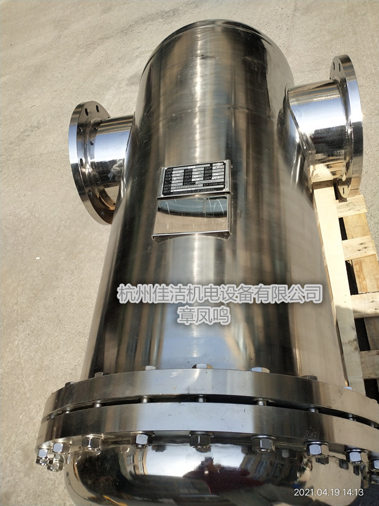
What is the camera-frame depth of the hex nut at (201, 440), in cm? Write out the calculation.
Opposite edges: (189, 442), (211, 442)
True span across the line of sight ≈ 3.2 cm
Span in the image = 211 - 189 = 22 px
Focal length ≈ 440 px
Distance = focal length * true span / span in the image = 440 * 3.2 / 22 = 64.0 cm
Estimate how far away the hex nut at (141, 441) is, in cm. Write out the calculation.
Opposite edges: (130, 440), (150, 440)
True span across the line of sight ≈ 3.1 cm
Span in the image = 150 - 130 = 20 px
Distance = focal length * true span / span in the image = 440 * 3.1 / 20 = 68.2 cm
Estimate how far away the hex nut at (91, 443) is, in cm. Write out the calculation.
Opposite edges: (81, 443), (102, 443)
True span across the line of sight ≈ 3.3 cm
Span in the image = 102 - 81 = 21 px
Distance = focal length * true span / span in the image = 440 * 3.3 / 21 = 69.1 cm
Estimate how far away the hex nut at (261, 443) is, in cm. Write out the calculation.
Opposite edges: (251, 444), (275, 444)
True span across the line of sight ≈ 3.5 cm
Span in the image = 275 - 251 = 24 px
Distance = focal length * true span / span in the image = 440 * 3.5 / 24 = 64.2 cm
